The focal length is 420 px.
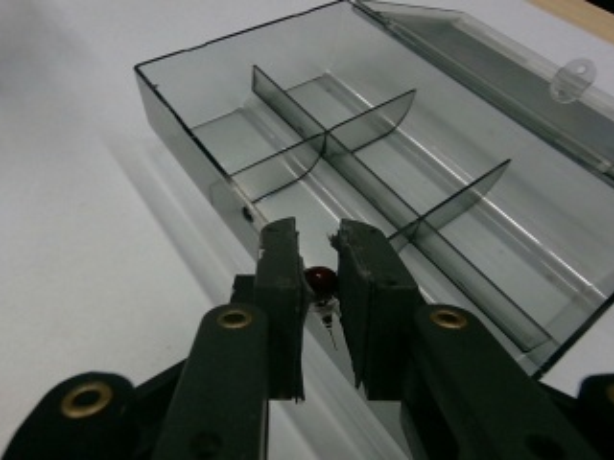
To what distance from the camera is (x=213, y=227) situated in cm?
18.6

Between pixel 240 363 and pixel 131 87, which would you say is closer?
pixel 240 363

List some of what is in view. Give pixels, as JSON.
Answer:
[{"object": "box", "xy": [187, 125]}, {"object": "small dark red bead", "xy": [319, 278]}]

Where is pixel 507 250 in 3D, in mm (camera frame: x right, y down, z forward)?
(90, 9, 193)

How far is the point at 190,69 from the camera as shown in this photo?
0.191 meters

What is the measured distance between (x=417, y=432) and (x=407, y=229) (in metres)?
0.101

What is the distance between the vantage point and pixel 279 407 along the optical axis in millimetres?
145

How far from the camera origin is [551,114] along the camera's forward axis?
256 mm

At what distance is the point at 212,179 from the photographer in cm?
15.6

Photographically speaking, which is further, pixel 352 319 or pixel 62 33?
pixel 62 33

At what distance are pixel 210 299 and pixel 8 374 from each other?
0.075m

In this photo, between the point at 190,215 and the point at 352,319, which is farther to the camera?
the point at 190,215

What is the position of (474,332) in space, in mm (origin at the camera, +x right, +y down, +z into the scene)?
(27, 16, 68)

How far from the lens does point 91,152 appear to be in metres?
0.203

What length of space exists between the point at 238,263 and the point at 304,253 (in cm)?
2.8

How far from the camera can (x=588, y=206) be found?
0.176 meters

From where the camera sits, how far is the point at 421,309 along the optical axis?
74 mm

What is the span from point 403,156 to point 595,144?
11.5 cm
